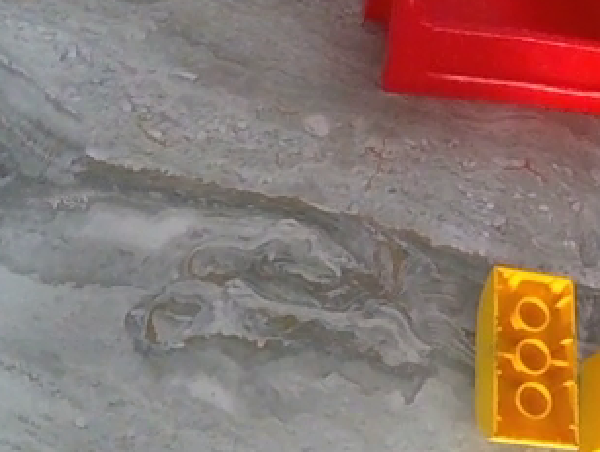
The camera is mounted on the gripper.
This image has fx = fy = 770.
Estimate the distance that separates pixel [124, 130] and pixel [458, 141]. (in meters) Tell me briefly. Straight-line distance, pixel [124, 130] to pixel [458, 141]: 0.132 meters.
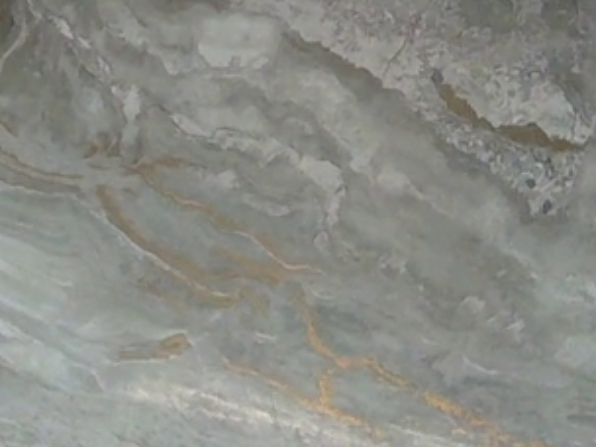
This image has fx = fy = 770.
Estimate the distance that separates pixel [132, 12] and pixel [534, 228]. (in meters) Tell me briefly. Straight-line distance, pixel [132, 12] to pixel [534, 228]: 0.125 meters.
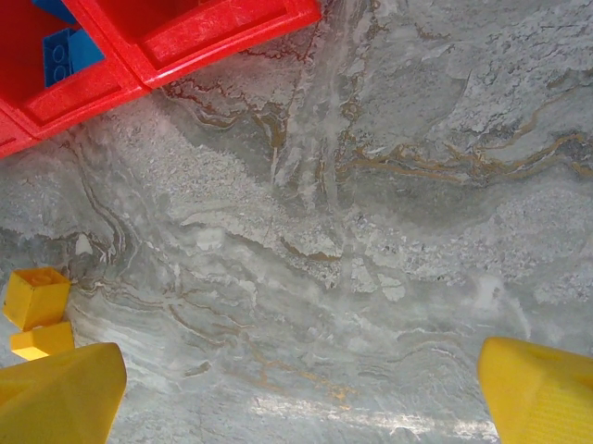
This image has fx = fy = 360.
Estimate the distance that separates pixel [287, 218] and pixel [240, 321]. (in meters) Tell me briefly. Straight-line distance, pixel [287, 218] to pixel [240, 321]: 0.076 meters.
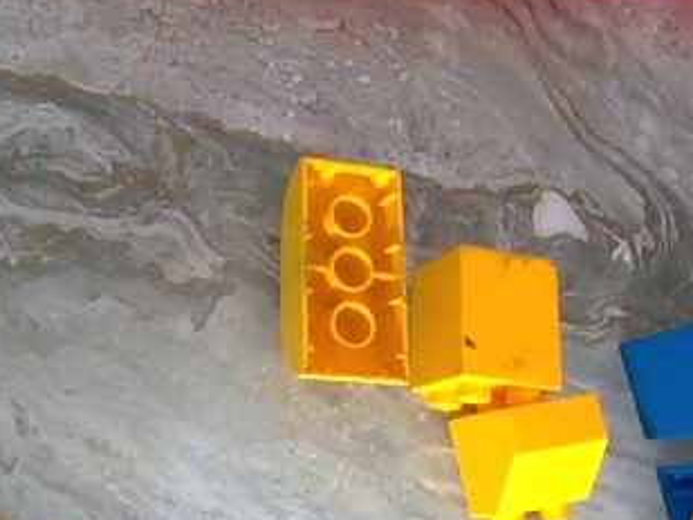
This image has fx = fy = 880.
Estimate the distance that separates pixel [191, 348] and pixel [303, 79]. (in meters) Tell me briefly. Straight-line distance, pixel [191, 348] to pixel [303, 79]: 0.099 meters.
